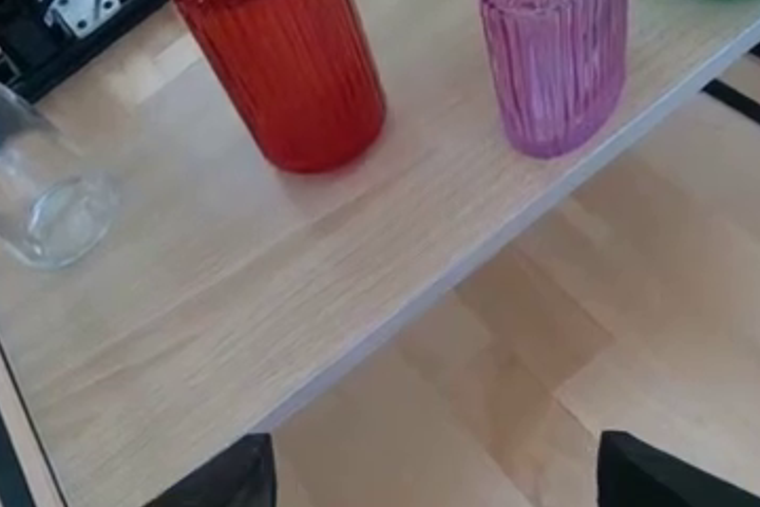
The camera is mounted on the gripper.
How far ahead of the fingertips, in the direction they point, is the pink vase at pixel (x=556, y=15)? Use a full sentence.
Along the tool axis, the pink vase at pixel (x=556, y=15) sits beyond the tool tip by 13.7 cm.
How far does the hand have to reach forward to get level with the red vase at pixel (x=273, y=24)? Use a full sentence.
The approach depth from the fingertips to the red vase at pixel (x=273, y=24) is about 16.2 cm.
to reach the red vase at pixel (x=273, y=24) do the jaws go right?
No
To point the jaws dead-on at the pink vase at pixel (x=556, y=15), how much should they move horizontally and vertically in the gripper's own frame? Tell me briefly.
You'd move 4.9 cm to the right and 7.8 cm up.
